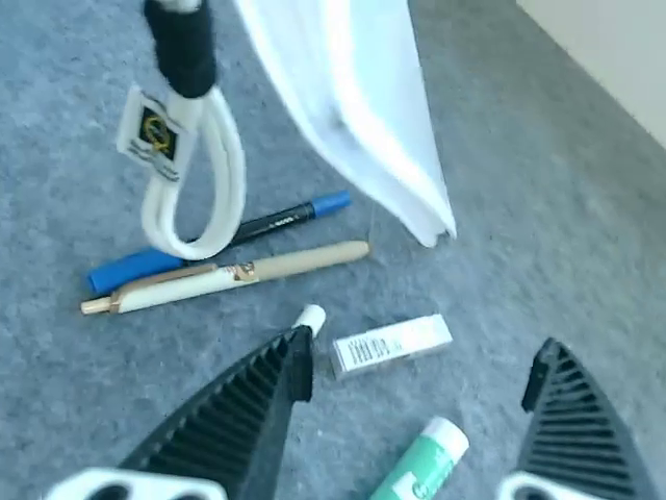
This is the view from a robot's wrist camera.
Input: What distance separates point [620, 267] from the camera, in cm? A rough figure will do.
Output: Roughly 31 cm from the viewpoint.
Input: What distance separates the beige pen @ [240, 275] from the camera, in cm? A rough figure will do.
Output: Roughly 22 cm from the viewpoint.
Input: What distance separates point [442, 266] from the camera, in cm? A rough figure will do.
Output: Roughly 27 cm from the viewpoint.
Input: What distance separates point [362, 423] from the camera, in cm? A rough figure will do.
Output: Roughly 22 cm from the viewpoint.
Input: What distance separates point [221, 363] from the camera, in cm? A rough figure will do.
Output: Roughly 21 cm from the viewpoint.
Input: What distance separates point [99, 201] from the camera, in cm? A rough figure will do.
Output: Roughly 23 cm from the viewpoint.
